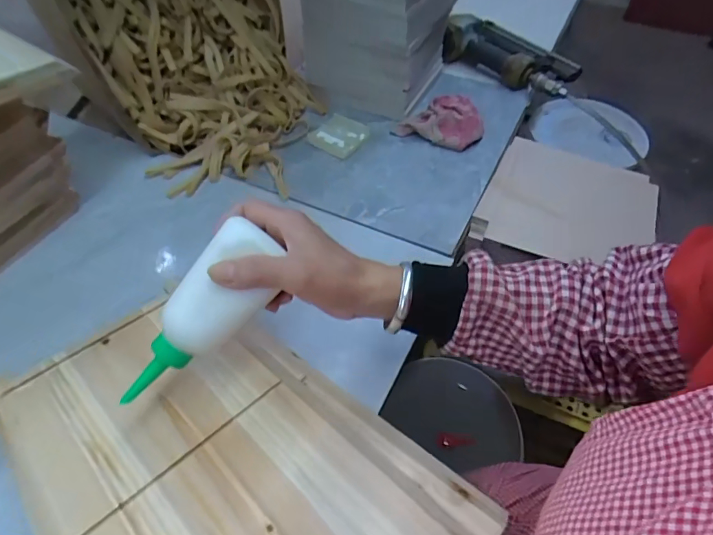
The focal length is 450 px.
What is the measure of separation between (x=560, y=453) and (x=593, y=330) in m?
0.661

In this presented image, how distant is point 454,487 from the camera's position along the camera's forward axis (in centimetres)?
36.2

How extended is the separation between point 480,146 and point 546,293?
37.4 centimetres

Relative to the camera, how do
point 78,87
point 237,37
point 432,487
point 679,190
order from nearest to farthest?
point 432,487 → point 237,37 → point 78,87 → point 679,190

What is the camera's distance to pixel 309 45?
72.5cm

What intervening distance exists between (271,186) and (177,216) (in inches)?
5.02

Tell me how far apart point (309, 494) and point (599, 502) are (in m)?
0.204

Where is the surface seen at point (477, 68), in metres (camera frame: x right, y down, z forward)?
(0.217, -0.357, 0.808)

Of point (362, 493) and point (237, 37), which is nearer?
point (362, 493)

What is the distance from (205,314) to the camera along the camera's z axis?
1.059 feet

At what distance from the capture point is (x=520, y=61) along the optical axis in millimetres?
728

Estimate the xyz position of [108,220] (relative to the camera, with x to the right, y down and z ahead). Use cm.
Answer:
(-32.0, -6.1, 58.0)

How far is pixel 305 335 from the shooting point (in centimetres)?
45.9

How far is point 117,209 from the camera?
23.36 inches

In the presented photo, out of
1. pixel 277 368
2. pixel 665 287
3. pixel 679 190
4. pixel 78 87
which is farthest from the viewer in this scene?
pixel 679 190

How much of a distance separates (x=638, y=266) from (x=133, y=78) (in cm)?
67.7

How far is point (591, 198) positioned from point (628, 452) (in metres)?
0.472

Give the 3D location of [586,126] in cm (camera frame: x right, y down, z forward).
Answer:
(62.5, -38.5, 122.7)

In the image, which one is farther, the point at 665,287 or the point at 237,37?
the point at 237,37

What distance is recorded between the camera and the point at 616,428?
22.8cm

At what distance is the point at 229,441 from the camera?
35.8cm

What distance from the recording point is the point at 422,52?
0.674 m
